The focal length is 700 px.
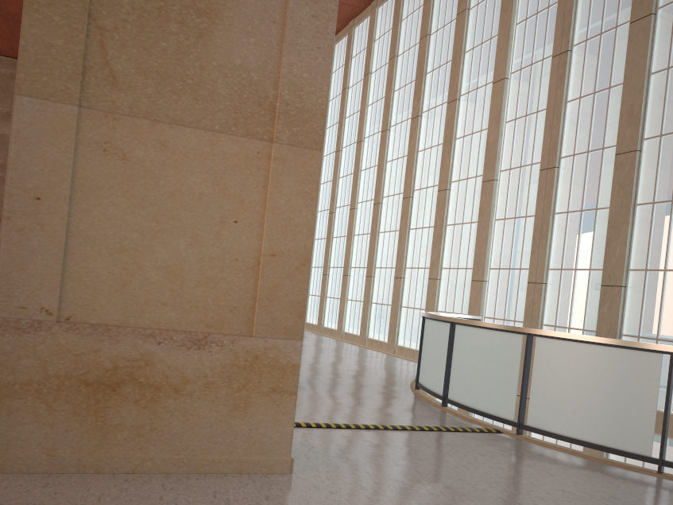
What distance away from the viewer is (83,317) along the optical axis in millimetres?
6905

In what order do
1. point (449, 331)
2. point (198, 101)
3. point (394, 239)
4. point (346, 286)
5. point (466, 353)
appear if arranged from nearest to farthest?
point (198, 101), point (466, 353), point (449, 331), point (394, 239), point (346, 286)

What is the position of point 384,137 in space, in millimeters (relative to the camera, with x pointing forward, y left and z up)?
(33953, -2325, 5471)

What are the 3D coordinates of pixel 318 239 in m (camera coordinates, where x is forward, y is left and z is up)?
(42.10, 1.08, 0.74)

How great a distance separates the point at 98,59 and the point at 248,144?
5.33 feet

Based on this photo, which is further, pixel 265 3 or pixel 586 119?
pixel 586 119

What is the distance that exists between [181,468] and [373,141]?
97.7ft

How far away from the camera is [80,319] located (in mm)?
6897

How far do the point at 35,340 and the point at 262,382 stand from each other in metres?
2.26

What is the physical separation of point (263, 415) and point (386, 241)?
83.5ft

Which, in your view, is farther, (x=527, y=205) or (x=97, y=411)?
(x=527, y=205)

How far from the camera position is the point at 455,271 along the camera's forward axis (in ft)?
86.0

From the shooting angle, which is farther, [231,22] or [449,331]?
[449,331]

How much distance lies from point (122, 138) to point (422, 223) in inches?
906

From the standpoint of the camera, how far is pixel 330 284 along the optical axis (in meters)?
39.3

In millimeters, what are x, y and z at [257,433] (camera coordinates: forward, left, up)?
(7435, 841, -1928)

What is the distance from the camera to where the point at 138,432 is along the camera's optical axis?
276 inches

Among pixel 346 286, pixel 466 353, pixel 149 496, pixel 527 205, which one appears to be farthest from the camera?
pixel 346 286

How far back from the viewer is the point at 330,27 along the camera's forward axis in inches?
307

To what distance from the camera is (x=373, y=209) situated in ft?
112

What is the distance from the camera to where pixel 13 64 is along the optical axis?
2215 inches

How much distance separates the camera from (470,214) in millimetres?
25731

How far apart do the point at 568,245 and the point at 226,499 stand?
52.7 ft
